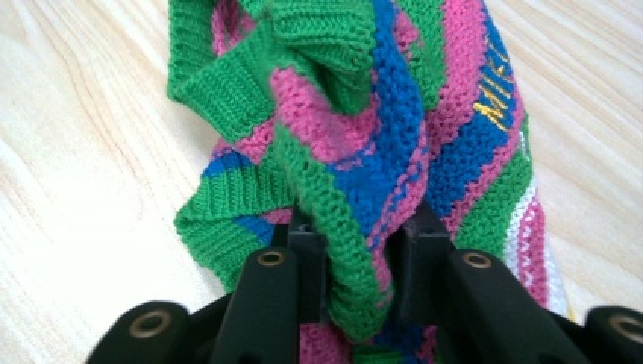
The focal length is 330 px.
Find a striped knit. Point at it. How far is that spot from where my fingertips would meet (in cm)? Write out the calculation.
Where the fingertips would meet: pixel (347, 201), depth ≈ 11.2 cm
Striped knit: pixel (355, 96), depth ≈ 8.1 cm
Ahead = object depth − fingertip depth = 8.1 − 11.2 = -3.1 cm
Right of the fingertips ≈ 0.0 cm
Down from the fingertips ≈ -2.8 cm
Straight-line distance = √(ahead² + right² + down²) = √((-3.1)² + 0.0² + (-2.8)²) = 4.2 cm
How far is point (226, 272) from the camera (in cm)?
8.7
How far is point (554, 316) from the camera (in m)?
0.063
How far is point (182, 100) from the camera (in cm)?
9.4
